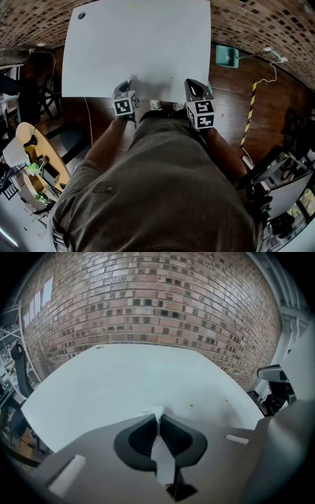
> Out of the white tissue located at 153,411 and the point at 211,356, which is closer in? Use a full sentence.
Between the white tissue located at 153,411 and the point at 211,356, the one that comes first in depth is the white tissue located at 153,411.
> Check which of the point at 187,407 and the point at 166,435 is farther from the camera. Use a full sentence.
Comparing how far the point at 187,407 and the point at 166,435 are from the camera, the farther is the point at 187,407.
> Give me the depth of the point at 115,318. Use a full sentence.
The photo places the point at 115,318 at a depth of 15.2 inches.
> Roughly how far is the point at 153,352 from the white tissue located at 153,411 in the actual scene? Use a full sentence.
Going straight from the point at 153,352 to the white tissue located at 153,411 covers 12.3 inches.
> Guess how far the point at 132,343 is from the lens. Tell me briefly.
The point at 132,343 sits 19.7 inches from the camera.
> what is distance of the point at 153,352 to the camera
Use a full sentence.
The distance between the lens and the point at 153,352 is 14.6 inches.
